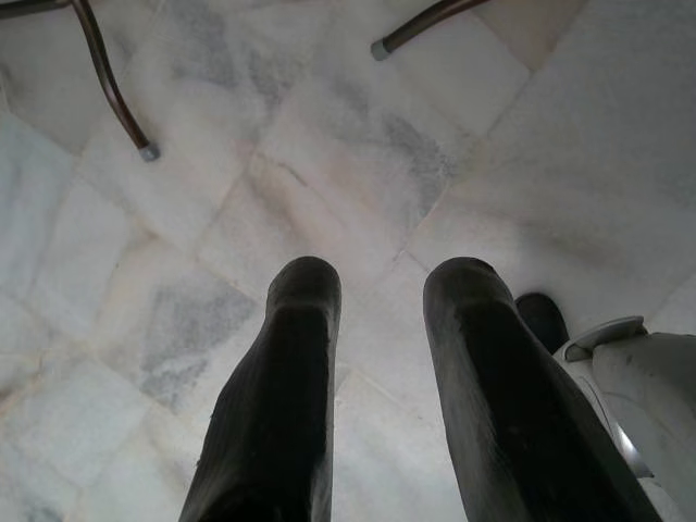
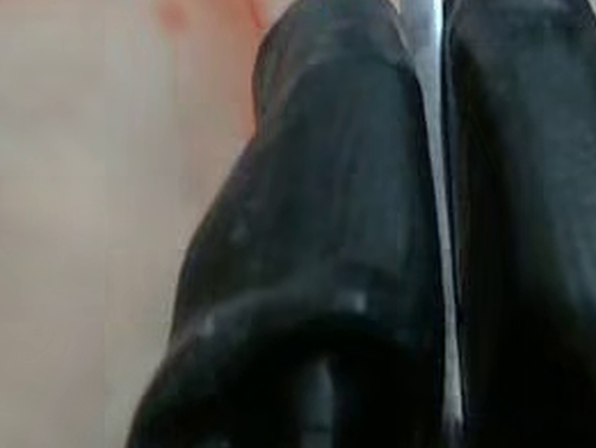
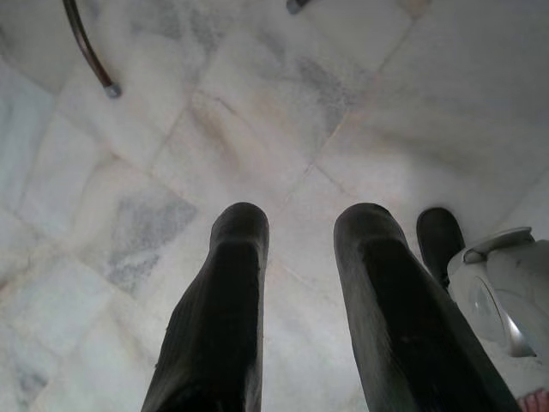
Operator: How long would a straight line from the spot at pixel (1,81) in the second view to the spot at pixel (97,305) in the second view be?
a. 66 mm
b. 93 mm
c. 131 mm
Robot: b.
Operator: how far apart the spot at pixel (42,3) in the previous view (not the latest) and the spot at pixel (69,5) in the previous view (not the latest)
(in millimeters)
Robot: 9 mm.
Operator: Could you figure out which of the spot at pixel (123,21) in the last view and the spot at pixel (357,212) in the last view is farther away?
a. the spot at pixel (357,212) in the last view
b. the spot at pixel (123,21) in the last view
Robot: b.
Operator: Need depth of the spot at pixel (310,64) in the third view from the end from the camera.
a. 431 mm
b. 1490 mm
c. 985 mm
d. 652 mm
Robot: d.
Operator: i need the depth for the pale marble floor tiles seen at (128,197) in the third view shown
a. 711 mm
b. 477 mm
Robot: a.
